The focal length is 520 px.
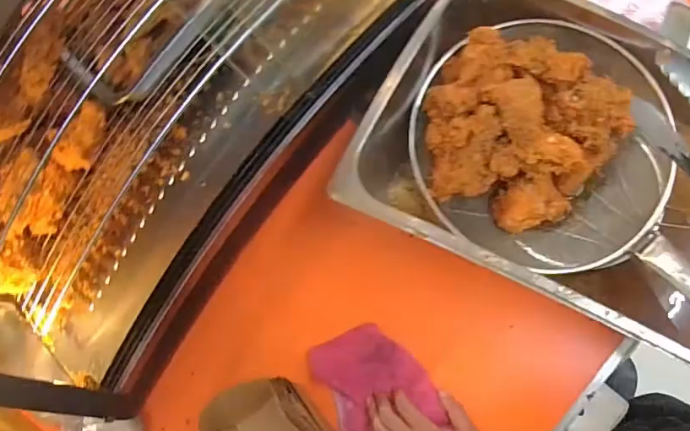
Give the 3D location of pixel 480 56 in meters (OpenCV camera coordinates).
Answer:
(0.135, -0.175, 0.526)

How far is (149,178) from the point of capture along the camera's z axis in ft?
1.975

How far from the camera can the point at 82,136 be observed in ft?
1.811

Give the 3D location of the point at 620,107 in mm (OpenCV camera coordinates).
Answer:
(298, -136, 520)

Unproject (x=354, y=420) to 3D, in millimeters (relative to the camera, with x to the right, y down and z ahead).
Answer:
(7, 243, 588)

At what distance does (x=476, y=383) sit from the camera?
0.645 m

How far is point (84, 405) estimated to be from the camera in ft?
2.039

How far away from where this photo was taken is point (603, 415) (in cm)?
51.4

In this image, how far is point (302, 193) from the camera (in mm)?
718

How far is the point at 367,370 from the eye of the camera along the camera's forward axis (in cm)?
59.0

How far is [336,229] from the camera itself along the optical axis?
694 millimetres

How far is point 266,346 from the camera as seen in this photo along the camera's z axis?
0.641m
